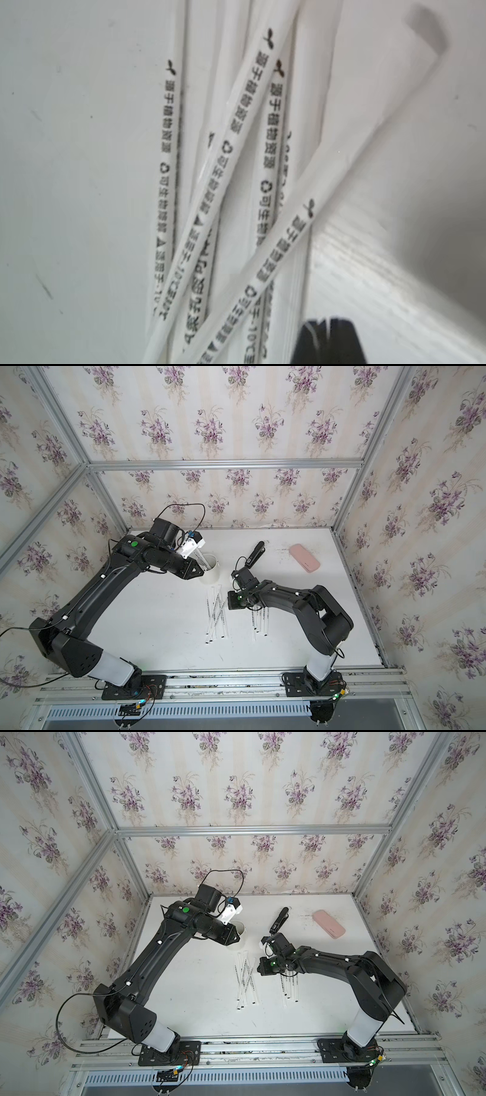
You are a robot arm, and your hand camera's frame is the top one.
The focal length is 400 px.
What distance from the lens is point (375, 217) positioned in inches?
4.57

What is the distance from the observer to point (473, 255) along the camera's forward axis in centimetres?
10.1

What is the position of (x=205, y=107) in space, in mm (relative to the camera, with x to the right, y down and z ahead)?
(-13, -26, 148)

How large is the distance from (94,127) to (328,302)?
130mm

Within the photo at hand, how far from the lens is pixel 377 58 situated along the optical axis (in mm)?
105

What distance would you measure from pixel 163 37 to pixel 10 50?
11.9 cm

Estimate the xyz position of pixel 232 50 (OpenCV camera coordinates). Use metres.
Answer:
(-0.003, -0.043, 0.135)

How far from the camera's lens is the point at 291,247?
0.135 meters

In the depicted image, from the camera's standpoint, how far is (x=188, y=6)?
147 mm

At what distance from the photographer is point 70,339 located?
242 millimetres

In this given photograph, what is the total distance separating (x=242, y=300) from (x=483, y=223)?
86 millimetres

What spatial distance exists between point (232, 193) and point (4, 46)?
0.562 ft

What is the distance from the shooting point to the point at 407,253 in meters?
0.113

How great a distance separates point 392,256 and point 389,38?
0.060m

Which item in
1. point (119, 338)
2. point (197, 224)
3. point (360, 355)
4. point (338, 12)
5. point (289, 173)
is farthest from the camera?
point (119, 338)

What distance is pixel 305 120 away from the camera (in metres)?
0.122

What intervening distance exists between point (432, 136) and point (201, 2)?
9.3 centimetres

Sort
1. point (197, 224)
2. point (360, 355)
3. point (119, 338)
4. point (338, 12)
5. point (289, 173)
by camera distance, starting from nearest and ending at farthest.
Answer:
point (360, 355) → point (338, 12) → point (289, 173) → point (197, 224) → point (119, 338)

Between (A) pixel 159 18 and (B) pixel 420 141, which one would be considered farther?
(A) pixel 159 18

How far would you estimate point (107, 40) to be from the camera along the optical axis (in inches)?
7.12

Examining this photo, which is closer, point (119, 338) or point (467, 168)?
point (467, 168)

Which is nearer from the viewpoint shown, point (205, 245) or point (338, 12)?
point (338, 12)

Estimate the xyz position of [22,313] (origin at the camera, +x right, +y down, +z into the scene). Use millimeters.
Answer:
(-123, 67, 273)
